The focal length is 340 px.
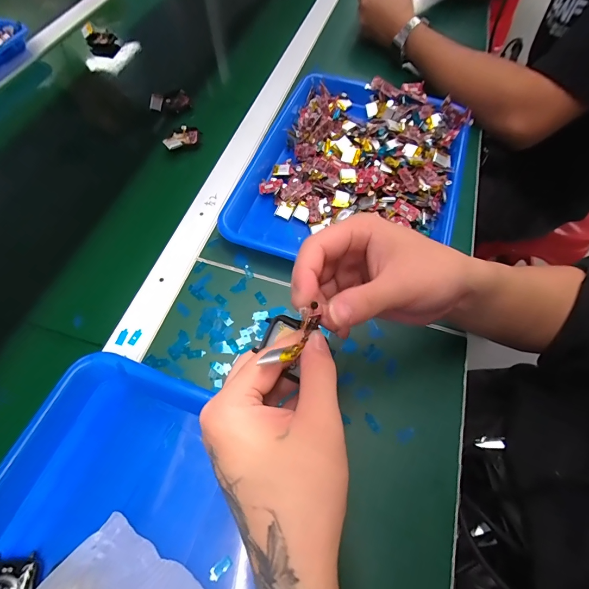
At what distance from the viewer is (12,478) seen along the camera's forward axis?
0.852 ft

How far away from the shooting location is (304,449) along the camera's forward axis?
160 millimetres

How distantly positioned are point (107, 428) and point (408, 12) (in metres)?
0.706

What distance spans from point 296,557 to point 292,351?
0.288ft

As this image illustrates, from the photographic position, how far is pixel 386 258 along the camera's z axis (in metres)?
0.212

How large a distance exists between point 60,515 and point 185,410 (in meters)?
0.115

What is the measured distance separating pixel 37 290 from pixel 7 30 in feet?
1.452

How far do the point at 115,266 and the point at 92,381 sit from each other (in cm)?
44.9

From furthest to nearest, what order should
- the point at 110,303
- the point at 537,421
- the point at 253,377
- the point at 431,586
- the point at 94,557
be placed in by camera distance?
the point at 110,303 → the point at 537,421 → the point at 431,586 → the point at 94,557 → the point at 253,377

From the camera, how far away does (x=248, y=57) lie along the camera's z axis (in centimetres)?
105.8

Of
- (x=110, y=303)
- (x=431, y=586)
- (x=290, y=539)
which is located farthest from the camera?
(x=110, y=303)

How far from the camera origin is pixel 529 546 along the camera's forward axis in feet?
0.920

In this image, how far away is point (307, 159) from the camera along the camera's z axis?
0.439 meters

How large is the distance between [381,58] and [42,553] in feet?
2.524

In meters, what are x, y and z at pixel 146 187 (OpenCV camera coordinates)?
(-0.286, -0.206, 0.648)

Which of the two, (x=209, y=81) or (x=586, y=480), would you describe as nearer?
(x=586, y=480)

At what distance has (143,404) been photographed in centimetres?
29.6

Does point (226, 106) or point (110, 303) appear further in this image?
point (226, 106)

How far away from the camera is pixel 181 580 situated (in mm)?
225

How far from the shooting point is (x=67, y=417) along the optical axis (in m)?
0.281

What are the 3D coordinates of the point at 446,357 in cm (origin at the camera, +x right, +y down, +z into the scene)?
(14.9, 6.1, 32.9)

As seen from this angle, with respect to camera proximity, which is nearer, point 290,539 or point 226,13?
point 290,539

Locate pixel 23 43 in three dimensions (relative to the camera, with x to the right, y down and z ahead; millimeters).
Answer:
(-445, -412, 551)
